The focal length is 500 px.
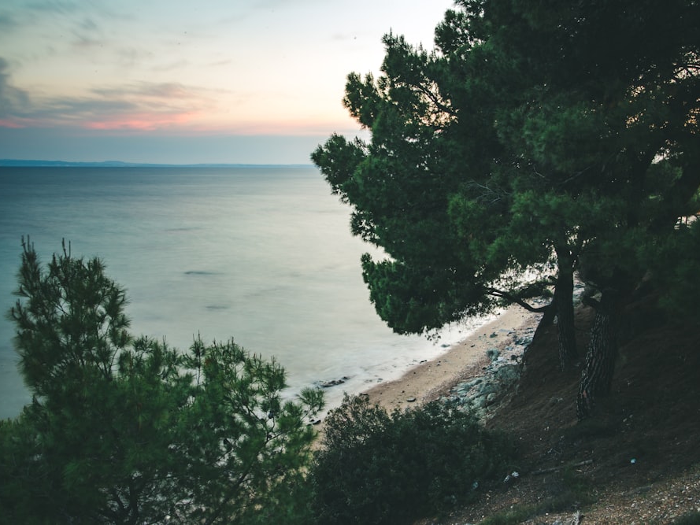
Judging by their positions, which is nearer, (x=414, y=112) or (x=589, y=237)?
(x=589, y=237)

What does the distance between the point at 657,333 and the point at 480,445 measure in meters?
4.95

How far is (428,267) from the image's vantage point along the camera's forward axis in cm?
950

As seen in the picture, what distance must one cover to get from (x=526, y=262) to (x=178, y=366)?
513cm

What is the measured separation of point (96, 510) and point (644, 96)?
8.52 meters

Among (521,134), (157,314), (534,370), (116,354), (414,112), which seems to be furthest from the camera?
(157,314)

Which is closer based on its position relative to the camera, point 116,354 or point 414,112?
point 116,354

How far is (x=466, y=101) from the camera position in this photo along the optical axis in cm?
913

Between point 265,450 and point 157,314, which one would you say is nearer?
point 265,450

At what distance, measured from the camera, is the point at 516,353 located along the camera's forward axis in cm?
1743

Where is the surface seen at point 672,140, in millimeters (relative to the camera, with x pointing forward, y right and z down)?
(7166, 4664, -1767)

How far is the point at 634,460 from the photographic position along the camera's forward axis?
7.30 m

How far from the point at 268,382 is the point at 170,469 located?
1.57 metres

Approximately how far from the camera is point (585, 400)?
9.08 m

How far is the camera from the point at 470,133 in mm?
9402

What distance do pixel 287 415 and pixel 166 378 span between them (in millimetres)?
1761

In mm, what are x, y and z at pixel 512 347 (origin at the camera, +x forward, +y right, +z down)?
(18461, 6016, 3150)

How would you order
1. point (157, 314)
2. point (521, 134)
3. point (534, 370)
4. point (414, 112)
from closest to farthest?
1. point (521, 134)
2. point (414, 112)
3. point (534, 370)
4. point (157, 314)

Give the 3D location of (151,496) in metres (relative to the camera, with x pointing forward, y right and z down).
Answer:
(5.99, -2.35, 2.77)

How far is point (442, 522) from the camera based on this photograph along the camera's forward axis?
26.1 ft

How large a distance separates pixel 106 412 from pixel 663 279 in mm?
6593

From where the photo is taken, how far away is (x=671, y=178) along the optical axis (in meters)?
9.62

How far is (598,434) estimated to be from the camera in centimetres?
842
